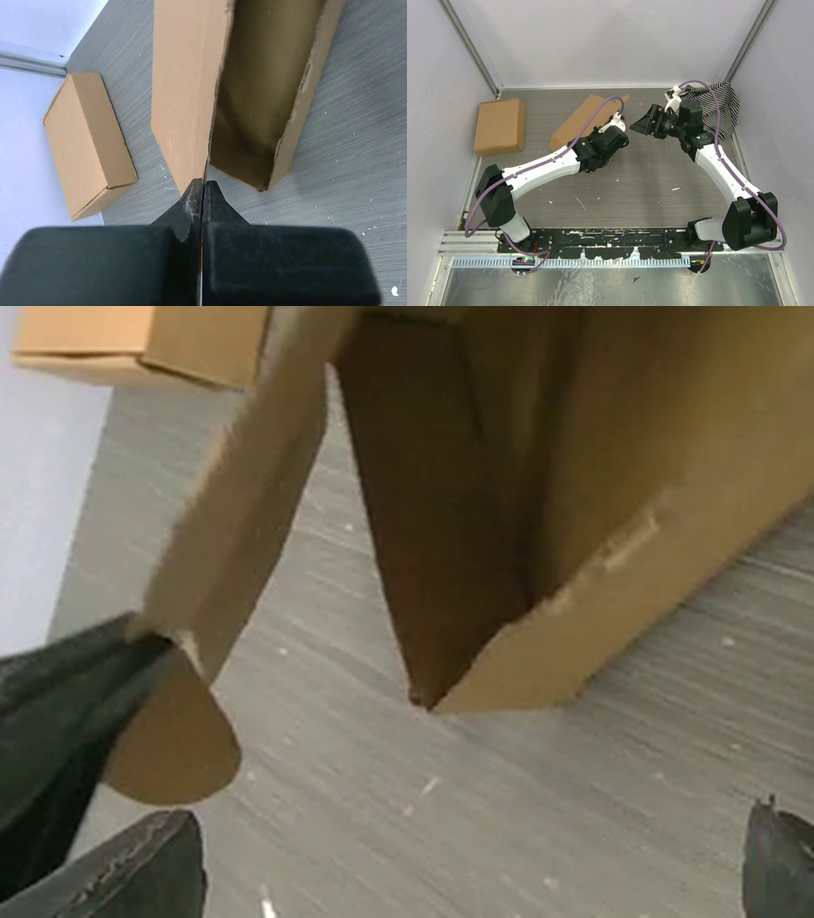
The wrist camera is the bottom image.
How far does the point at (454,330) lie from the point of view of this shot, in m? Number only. 0.504
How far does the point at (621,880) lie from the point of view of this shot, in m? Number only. 0.406
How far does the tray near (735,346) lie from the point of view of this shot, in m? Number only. 0.386
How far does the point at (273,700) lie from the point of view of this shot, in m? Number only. 0.587
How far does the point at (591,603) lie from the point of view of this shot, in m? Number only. 0.360
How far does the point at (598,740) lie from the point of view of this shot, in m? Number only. 0.425
